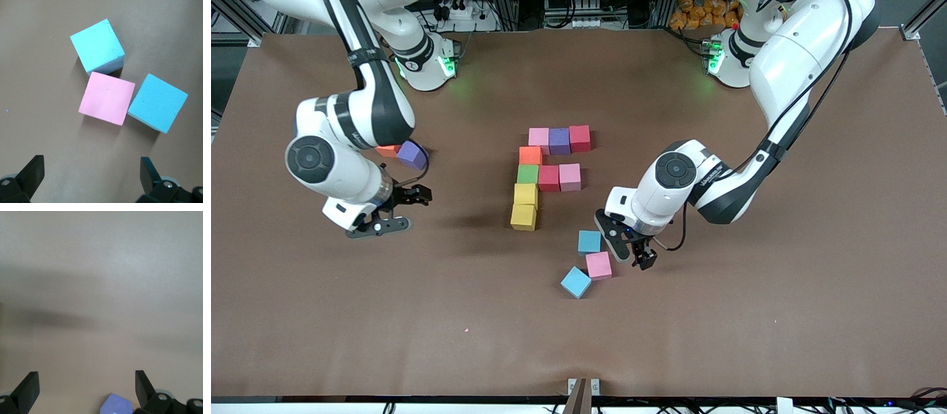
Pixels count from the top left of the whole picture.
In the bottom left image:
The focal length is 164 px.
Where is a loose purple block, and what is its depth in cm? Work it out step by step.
Pixel: (116, 405)
Edges: (103, 403), (131, 403)
Apparent span = 131 - 103 = 28 px
Physical span ≈ 7.0 cm
Distance = focal length · physical span / apparent span = 164 · 7.0 / 28 = 41.0 cm
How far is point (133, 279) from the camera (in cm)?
33.5
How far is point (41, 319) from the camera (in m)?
0.351
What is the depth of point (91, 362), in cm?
38.2
